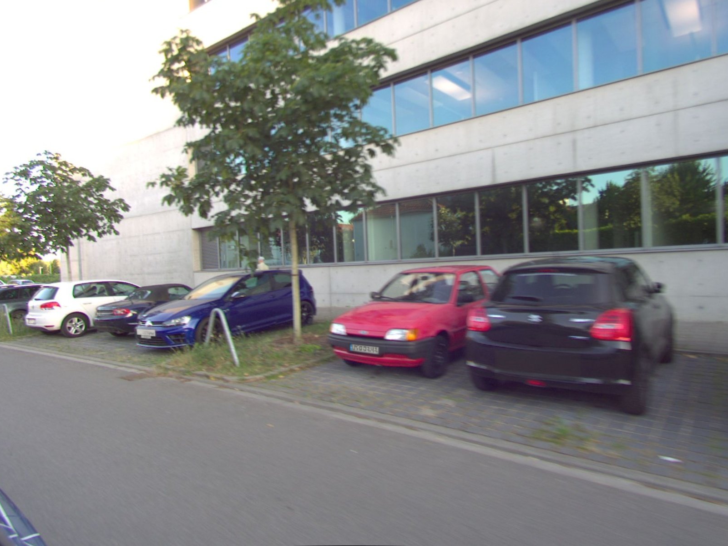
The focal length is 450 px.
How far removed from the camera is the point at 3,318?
13.1 metres

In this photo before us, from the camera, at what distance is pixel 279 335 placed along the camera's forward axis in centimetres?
970

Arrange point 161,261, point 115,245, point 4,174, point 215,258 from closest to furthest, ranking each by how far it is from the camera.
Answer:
point 4,174, point 215,258, point 161,261, point 115,245

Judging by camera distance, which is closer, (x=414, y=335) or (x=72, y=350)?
(x=414, y=335)

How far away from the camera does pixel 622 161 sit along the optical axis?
968 centimetres

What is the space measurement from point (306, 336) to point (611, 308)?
6068mm

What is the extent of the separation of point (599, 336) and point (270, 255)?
63.7m

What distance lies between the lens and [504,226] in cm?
1659

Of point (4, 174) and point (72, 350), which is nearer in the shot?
point (72, 350)

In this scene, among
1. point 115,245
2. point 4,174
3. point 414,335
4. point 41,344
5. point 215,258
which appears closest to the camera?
point 414,335

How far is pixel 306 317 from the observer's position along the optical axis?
35.8ft

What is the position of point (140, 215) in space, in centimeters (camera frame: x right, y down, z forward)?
(-1058, -264, 2125)

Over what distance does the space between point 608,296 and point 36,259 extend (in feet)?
54.2

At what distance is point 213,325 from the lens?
343 inches

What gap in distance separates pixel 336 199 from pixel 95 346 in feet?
23.2

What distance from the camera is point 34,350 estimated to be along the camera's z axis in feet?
33.9

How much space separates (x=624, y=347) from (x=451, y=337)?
7.81 ft

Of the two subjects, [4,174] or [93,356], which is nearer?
[93,356]

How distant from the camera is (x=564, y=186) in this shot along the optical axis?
658 inches

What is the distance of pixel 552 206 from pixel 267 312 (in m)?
12.5

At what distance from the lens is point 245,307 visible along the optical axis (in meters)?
9.39

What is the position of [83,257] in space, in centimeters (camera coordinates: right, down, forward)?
(-1524, -82, 2425)

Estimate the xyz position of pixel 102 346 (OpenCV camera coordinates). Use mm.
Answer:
(-5998, 1648, 10265)
